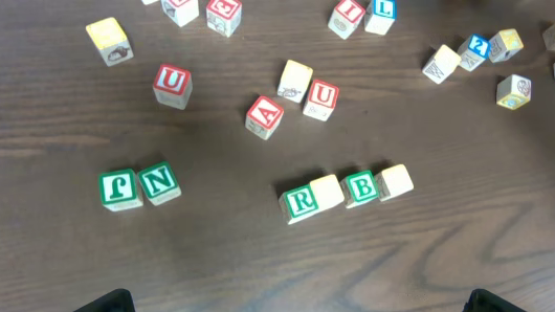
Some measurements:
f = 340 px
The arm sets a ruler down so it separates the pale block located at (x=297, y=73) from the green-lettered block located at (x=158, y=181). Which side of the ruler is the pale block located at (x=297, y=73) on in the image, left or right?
right
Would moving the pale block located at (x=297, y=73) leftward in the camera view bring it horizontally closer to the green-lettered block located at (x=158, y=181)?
yes
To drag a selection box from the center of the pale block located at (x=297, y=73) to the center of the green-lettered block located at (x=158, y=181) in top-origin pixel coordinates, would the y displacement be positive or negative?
positive
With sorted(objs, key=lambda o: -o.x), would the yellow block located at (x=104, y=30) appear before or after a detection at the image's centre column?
after
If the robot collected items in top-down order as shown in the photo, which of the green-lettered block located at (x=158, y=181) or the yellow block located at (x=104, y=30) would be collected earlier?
the yellow block
